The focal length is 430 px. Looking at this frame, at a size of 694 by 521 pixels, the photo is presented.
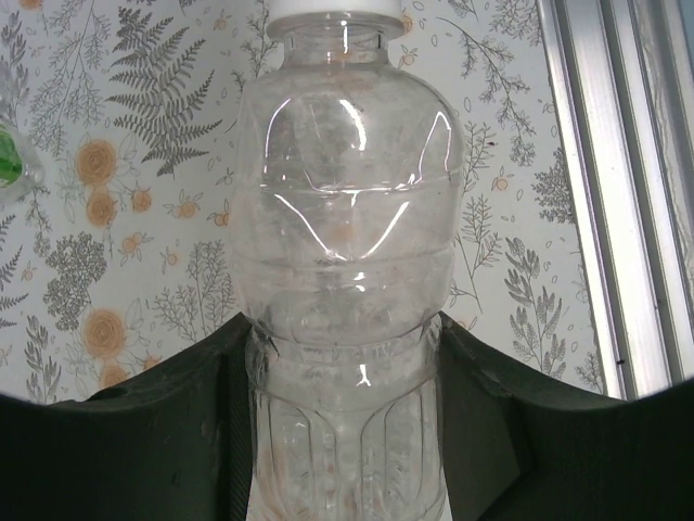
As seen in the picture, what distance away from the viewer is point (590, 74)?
29.9 cm

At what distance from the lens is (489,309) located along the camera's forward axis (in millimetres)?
303

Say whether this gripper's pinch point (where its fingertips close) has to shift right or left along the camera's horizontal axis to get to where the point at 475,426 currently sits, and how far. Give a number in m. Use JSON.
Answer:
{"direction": "right", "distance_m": 0.024}

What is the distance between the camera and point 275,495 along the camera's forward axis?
0.364 feet

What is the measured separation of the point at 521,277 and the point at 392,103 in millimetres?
244

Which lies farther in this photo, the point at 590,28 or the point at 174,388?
the point at 590,28

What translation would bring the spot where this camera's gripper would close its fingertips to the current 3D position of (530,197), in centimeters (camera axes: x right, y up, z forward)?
(13.3, 6.5, 15.2)

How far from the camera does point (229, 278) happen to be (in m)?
0.338

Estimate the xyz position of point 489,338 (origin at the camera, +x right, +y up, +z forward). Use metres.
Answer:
(0.104, -0.055, 0.302)

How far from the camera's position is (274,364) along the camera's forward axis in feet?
0.325

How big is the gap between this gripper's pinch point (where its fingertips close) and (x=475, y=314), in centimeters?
18.2

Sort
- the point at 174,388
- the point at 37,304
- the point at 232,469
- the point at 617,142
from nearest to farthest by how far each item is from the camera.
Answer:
the point at 174,388 < the point at 232,469 < the point at 617,142 < the point at 37,304

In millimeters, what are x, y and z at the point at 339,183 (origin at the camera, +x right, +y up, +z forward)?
(-1, 16, 87)

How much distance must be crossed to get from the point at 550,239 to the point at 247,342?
253 mm

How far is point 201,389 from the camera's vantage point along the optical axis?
83 millimetres

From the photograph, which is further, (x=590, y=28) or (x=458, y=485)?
(x=590, y=28)

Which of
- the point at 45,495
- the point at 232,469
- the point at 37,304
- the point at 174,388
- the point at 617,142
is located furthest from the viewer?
the point at 37,304

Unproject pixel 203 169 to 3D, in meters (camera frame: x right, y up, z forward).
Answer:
(-0.114, 0.075, 0.347)

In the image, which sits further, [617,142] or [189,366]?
[617,142]

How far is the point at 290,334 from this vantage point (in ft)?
0.310

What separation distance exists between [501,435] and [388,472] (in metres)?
0.044

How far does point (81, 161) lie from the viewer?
36.8cm

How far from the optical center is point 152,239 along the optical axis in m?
0.352

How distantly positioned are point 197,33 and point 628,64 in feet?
1.089

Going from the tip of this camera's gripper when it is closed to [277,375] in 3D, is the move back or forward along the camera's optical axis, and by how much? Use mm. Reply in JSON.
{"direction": "back", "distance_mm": 50}

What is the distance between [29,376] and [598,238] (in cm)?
47.1

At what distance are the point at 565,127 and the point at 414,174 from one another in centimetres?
26.6
